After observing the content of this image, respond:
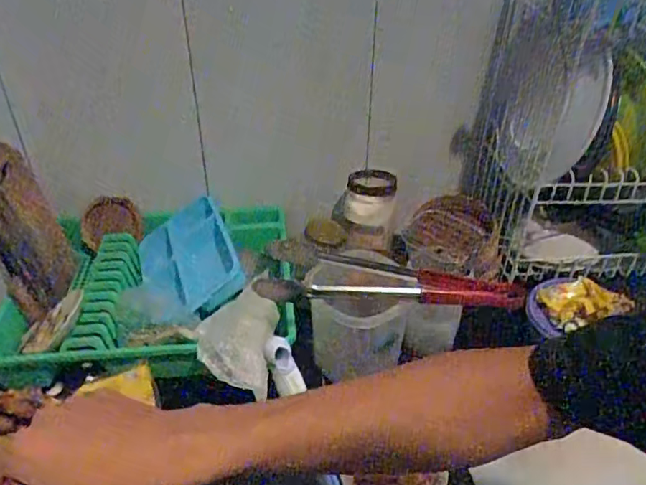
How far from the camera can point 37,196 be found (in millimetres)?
920

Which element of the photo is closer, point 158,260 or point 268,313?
point 268,313

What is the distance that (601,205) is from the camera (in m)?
0.800

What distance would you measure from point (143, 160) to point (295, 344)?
447 mm

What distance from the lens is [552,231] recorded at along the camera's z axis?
858mm

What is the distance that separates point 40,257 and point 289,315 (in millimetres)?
444

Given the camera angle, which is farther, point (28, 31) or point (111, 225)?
point (111, 225)

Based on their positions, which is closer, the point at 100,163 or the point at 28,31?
the point at 28,31

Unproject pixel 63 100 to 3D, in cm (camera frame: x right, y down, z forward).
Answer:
(-42.7, -23.4, 88.7)

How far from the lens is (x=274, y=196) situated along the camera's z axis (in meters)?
1.016

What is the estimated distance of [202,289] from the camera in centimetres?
89.0

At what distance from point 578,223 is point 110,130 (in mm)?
776

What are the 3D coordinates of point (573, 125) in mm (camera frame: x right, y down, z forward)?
(361, -169, 779)

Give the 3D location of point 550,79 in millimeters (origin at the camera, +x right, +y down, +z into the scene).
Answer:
(320, -229, 758)

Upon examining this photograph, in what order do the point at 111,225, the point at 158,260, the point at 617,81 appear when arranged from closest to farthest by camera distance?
the point at 617,81 → the point at 158,260 → the point at 111,225

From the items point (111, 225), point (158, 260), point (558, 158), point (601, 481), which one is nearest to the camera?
point (601, 481)

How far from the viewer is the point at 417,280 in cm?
71.0

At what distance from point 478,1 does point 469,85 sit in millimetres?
254

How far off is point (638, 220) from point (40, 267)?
0.942 m

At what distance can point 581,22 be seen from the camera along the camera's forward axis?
2.200ft

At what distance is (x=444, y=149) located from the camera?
94.5cm

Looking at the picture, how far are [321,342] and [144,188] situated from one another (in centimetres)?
47.5

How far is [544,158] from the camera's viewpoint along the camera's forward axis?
801 mm
